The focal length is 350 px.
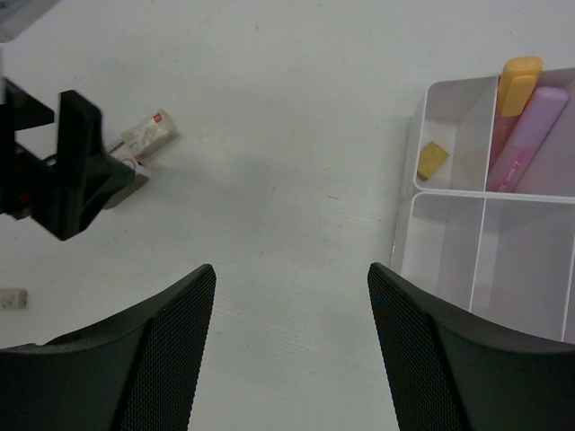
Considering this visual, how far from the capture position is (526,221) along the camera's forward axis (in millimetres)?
283

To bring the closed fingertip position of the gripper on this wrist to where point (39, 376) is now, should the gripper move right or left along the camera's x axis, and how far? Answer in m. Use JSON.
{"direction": "left", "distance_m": 0.033}

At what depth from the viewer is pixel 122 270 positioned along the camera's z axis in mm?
384

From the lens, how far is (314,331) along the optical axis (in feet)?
1.161

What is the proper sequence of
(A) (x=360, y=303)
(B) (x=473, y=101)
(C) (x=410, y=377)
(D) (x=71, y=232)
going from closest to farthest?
(C) (x=410, y=377) < (D) (x=71, y=232) < (B) (x=473, y=101) < (A) (x=360, y=303)

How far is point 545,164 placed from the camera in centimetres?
27.1

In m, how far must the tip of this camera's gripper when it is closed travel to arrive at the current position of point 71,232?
0.165

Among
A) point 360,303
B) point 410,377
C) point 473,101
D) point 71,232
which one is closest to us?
point 410,377

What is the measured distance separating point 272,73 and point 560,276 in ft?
1.053

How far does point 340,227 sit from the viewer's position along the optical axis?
0.360 metres

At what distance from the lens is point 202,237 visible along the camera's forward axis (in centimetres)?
37.7

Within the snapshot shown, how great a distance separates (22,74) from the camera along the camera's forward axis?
1.389 ft

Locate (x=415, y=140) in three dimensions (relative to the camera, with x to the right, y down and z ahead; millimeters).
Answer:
(106, -71, 310)

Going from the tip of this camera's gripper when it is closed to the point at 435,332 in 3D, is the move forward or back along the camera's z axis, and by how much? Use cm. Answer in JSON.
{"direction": "back", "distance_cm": 6.9}

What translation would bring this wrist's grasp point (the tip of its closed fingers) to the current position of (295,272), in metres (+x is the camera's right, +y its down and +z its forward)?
(0.002, 0.035, 0.212)

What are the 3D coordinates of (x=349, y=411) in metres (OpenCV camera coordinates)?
(0.054, 0.186, 0.343)

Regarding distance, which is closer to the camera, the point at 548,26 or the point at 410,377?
the point at 410,377

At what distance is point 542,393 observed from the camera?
5.0 centimetres

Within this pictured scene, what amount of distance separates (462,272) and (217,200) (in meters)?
0.245

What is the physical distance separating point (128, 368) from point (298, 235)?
0.296 m

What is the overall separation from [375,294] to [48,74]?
47.7 centimetres

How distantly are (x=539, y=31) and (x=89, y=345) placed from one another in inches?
18.13

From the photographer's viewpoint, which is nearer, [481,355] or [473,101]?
[481,355]

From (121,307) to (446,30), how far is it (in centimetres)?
45.4

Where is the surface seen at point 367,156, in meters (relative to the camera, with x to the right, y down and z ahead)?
(0.075, -0.066, 0.364)

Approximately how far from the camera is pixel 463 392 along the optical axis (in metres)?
0.066
